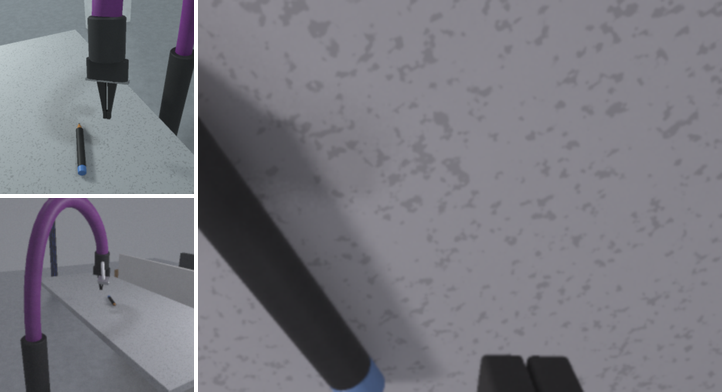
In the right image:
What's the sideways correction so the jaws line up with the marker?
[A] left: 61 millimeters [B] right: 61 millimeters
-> A
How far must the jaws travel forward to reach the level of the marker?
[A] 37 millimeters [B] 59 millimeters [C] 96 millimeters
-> B
